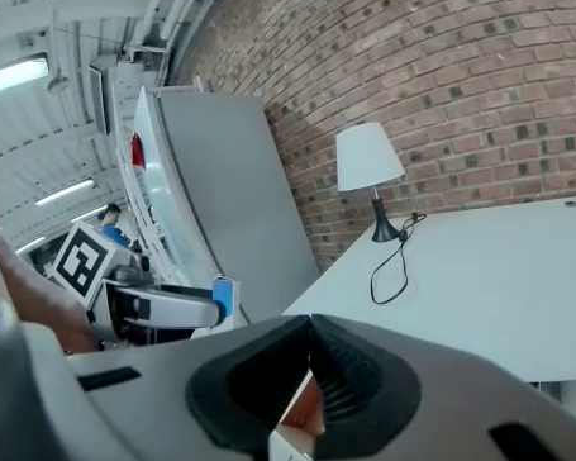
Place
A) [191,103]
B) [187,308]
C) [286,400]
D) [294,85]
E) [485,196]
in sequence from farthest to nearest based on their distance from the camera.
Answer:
[294,85] → [191,103] → [485,196] → [187,308] → [286,400]

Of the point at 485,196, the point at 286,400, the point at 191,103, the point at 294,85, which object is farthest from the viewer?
the point at 294,85

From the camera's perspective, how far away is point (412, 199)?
647 mm

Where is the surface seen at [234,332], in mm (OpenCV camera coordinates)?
(-26, 48, 86)

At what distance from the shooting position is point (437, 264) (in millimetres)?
353

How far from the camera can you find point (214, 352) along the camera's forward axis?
67 millimetres

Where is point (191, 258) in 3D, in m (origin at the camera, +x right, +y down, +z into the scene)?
(-0.381, 0.113, 0.733)

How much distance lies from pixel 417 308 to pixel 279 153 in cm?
98.2

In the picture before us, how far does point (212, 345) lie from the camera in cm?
7.3

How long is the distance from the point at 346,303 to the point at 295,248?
60.7 centimetres

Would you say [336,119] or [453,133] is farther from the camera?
[336,119]

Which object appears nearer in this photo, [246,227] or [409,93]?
[409,93]

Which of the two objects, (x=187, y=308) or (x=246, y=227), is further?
(x=246, y=227)

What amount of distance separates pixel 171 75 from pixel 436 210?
259.0cm

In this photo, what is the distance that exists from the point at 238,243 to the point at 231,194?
0.198 m

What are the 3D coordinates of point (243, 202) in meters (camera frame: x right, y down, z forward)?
(-0.185, -0.117, 0.794)

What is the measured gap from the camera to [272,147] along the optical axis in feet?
3.037

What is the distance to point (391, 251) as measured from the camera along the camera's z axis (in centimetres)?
49.7

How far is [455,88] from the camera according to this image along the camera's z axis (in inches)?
15.27

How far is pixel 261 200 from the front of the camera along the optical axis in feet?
2.817

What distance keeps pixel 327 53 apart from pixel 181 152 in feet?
2.326

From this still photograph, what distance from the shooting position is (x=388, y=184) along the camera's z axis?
69.4 cm
